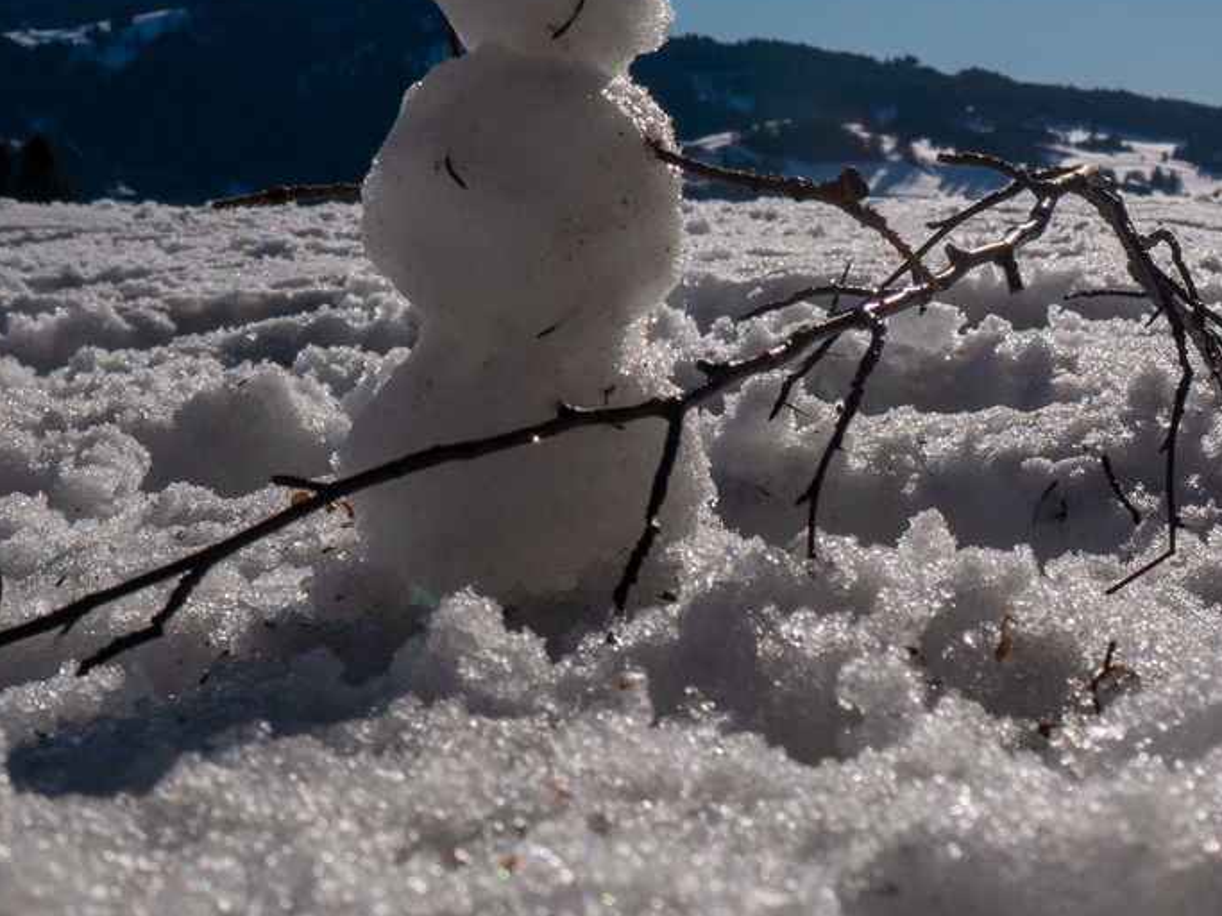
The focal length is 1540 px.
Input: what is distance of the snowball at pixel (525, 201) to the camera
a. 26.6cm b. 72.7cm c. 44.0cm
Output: c
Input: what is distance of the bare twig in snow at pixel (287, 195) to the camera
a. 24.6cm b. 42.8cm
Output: b
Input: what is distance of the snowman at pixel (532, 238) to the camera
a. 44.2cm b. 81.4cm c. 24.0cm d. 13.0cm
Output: a
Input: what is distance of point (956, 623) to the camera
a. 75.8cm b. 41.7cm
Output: b
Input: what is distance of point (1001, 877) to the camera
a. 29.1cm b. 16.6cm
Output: a
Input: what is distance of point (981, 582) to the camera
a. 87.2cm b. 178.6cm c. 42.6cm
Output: c
